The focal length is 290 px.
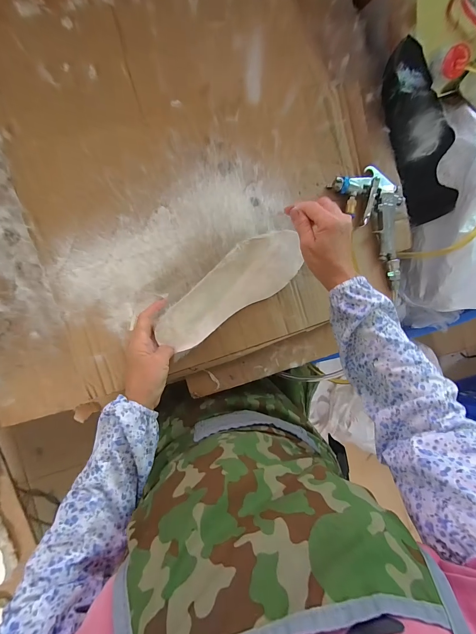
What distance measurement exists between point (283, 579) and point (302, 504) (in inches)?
2.16

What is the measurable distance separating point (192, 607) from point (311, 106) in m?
0.623

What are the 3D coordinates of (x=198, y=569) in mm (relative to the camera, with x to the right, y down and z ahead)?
(-26, 165, 187)

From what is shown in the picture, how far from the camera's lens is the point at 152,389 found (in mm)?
349

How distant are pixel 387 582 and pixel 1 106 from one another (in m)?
0.675

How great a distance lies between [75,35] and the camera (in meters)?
0.426

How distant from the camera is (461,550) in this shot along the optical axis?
0.709ft

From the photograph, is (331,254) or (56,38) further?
(56,38)

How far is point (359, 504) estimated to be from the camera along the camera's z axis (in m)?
0.221

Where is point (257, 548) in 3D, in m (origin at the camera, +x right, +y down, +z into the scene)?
(0.013, 0.156, 0.193)

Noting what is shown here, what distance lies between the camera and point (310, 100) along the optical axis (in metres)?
0.475

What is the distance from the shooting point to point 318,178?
0.496 meters

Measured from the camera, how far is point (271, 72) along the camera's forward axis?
1.529 ft

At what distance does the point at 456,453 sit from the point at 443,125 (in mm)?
549

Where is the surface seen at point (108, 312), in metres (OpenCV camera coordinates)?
(-0.200, -0.007, 0.443)

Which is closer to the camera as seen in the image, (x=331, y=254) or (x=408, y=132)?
(x=331, y=254)

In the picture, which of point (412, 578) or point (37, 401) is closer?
point (412, 578)

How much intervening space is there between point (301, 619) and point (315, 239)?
0.347 m

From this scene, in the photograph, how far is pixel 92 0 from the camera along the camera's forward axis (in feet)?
1.446

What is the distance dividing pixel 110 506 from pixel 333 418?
0.966m

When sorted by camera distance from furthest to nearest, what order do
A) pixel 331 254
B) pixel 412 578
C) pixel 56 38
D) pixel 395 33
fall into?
pixel 395 33 → pixel 56 38 → pixel 331 254 → pixel 412 578

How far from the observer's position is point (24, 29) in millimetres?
420

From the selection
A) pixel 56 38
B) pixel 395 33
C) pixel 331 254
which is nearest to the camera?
pixel 331 254
